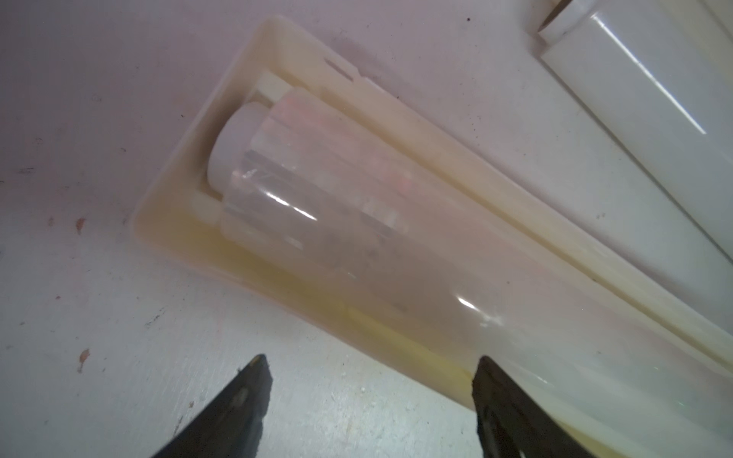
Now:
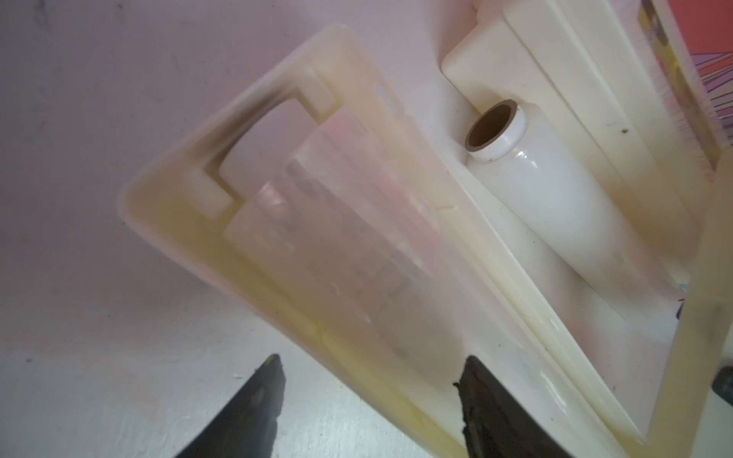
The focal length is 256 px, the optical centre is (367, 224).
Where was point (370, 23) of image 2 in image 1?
out of view
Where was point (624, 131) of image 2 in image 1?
out of view
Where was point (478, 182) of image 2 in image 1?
[551, 79]
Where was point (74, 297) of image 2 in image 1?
[212, 84]
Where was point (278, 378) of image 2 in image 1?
on the gripper
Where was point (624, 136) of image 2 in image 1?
out of view
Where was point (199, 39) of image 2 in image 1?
out of view
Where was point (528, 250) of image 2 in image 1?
[610, 165]
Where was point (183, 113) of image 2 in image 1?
out of view
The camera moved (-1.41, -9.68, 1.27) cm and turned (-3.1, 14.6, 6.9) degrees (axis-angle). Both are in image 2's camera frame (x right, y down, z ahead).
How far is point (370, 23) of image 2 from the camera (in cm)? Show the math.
Match in image 1: out of view, so can't triangulate
Estimated depth ≈ 16.9 cm
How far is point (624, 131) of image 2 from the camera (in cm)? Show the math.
Match in image 1: out of view, so can't triangulate
Estimated depth ≈ 16.4 cm
